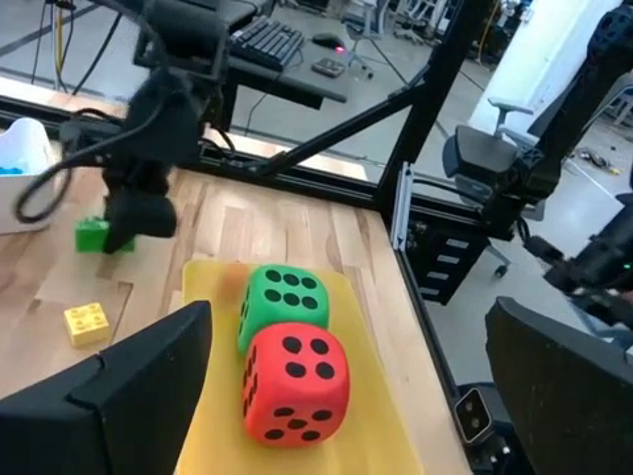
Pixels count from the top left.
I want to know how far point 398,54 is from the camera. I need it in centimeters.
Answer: 510.7 cm
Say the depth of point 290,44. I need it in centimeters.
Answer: 125.7 cm
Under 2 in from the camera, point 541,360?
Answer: no
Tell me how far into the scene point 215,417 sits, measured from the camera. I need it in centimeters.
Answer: 38.3 cm
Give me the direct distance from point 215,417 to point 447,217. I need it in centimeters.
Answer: 58.9 cm
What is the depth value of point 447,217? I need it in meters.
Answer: 0.819 m
